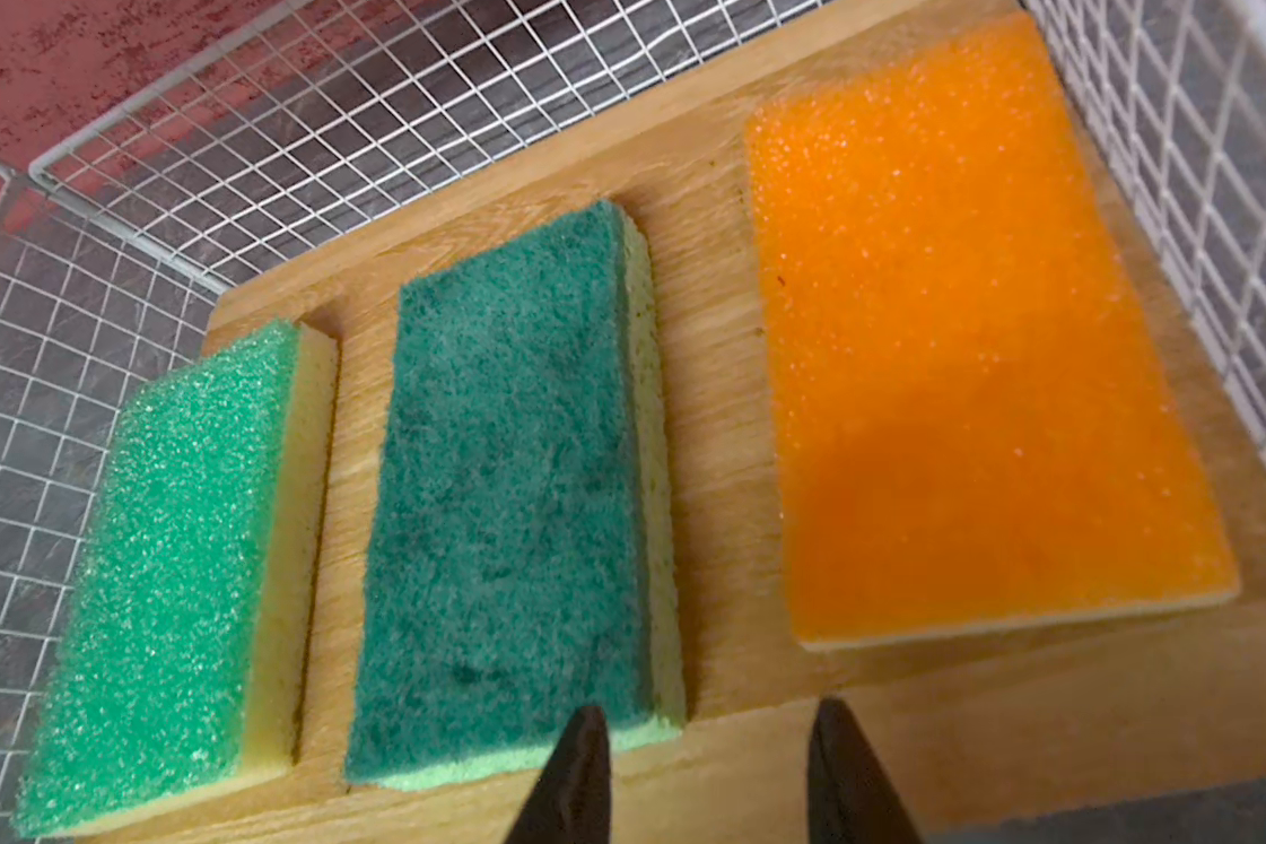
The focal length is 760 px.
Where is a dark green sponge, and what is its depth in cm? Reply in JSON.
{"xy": [518, 564], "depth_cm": 15.7}
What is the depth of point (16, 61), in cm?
37.7
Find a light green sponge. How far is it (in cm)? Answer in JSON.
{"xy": [179, 667], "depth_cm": 18.7}
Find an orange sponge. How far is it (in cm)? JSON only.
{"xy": [993, 484], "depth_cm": 12.7}
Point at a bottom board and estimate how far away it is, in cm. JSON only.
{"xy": [1015, 723], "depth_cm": 12.8}
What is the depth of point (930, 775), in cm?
13.0
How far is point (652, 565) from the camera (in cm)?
15.2
